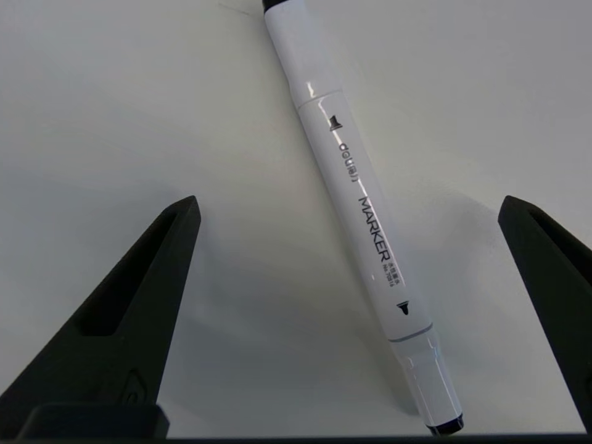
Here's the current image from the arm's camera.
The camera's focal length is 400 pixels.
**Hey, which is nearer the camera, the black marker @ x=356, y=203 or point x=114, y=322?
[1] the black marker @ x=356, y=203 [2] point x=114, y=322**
2

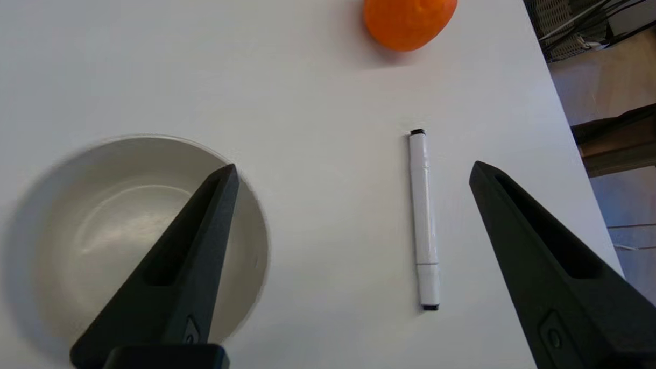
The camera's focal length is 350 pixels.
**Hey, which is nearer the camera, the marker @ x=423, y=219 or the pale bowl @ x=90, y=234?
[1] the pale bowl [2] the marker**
1

